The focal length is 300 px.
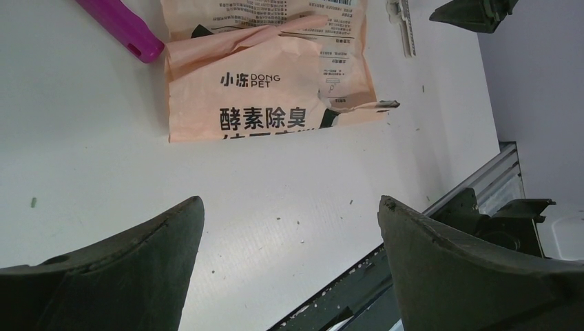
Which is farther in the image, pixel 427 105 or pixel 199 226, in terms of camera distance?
pixel 427 105

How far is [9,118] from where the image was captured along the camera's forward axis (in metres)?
0.224

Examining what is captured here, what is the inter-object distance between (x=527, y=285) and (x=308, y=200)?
314 mm

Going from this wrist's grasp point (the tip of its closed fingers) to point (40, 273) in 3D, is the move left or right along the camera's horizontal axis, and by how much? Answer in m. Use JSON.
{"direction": "left", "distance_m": 0.045}

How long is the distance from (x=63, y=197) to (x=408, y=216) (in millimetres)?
266

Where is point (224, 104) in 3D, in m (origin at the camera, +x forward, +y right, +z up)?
(0.292, -0.068, 0.061)

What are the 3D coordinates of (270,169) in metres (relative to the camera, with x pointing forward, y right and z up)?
(0.339, -0.026, -0.003)

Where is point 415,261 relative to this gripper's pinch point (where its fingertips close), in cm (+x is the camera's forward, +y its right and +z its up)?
(-4.6, 4.4, -1.6)

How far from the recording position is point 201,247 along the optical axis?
0.978 feet

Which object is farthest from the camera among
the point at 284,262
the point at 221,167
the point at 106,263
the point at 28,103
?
the point at 284,262

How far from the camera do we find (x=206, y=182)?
301 millimetres

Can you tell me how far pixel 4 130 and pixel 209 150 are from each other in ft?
0.511

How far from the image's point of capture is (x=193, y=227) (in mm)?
133

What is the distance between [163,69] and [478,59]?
23.14 inches

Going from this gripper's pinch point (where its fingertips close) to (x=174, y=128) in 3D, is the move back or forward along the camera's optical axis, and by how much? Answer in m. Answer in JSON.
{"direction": "forward", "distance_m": 0.113}

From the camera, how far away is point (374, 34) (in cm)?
42.7

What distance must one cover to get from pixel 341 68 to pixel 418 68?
0.576 feet

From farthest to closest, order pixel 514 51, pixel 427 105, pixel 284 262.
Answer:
1. pixel 514 51
2. pixel 427 105
3. pixel 284 262

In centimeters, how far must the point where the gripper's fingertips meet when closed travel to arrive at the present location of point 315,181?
22.4

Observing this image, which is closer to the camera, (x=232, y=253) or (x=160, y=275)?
(x=160, y=275)

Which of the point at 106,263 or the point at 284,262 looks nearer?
the point at 106,263

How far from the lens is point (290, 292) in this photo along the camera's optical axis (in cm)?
35.2

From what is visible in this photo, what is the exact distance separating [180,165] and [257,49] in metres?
0.138

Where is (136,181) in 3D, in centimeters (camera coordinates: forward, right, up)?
(26.8, -14.3, -1.4)

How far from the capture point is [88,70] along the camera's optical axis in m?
0.249

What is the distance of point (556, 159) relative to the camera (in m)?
0.605

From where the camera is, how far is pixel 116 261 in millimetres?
76
